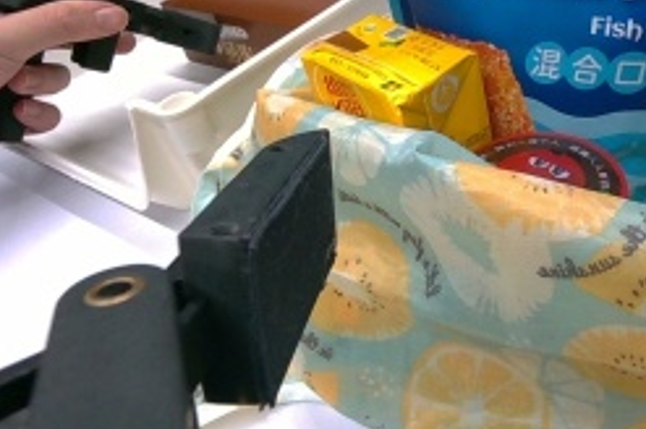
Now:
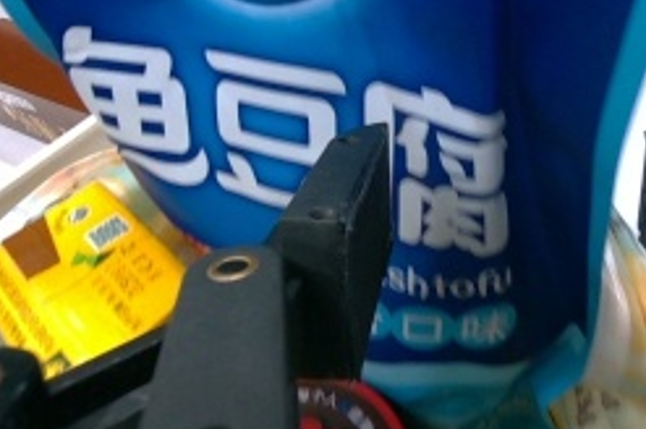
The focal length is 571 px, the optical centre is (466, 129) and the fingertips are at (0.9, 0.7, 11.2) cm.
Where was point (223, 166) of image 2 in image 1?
out of view
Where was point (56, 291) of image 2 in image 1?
[377, 56]
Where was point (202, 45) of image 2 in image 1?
out of view
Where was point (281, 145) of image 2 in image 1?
out of view
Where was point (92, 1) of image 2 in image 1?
out of view
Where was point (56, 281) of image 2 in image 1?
[374, 52]
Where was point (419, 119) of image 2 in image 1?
out of view
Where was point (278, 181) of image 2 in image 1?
out of view
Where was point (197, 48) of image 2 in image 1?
out of view
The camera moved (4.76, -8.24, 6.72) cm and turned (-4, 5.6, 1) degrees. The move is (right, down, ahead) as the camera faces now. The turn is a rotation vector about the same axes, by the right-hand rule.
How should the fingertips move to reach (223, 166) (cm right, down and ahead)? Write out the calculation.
Same point in image 1: out of view, so can't triangulate
Estimated depth ≈ 13.8 cm
Right of the camera = (x - centre x) × depth / focal length = (223 - 466) × 13.8 / 571 = -5.9 cm
Down from the camera = (y - centre y) × depth / focal length = (166 - 129) × 13.8 / 571 = 0.9 cm
From the fingertips = (right, down, depth) - fingertips = (-5.9, 0.9, 13.8) - (0.9, 0.7, 11.2) = (-6.8, 0.2, 2.6) cm
Between the fingers? no
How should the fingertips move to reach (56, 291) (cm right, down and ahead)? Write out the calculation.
Same point in image 1: (377, 56)
Lens distortion: small
Without the rotation = (377, 56) rotated by (4, -5.6, -1) degrees = (316, 15)
Shift in y = 15 - 291 = -276 px
Pixels from centre = 15 - 129 = -114 px
Depth = (focal length × move down - pixels from centre × move ahead) / shift = (571 × (-8.24) - (-114) × 6.72) / (-276) = (-4705.04 - (-766.08)) / (-276) = -3938.96 / (-276) = 14.3 cm
Right of the camera = (x - centre x) × depth / focal length = (56 - 466) × 14.3 / 571 = -10.3 cm
Down from the camera = (y - centre y) × depth / focal length = (291 - 129) × 14.3 / 571 = 4.1 cm
From the fingertips = (right, down, depth) - fingertips = (-10.3, 4.1, 14.3) - (0.9, 0.7, 11.2) = (-11.2, 3.4, 3.1) cm
Between the fingers? no
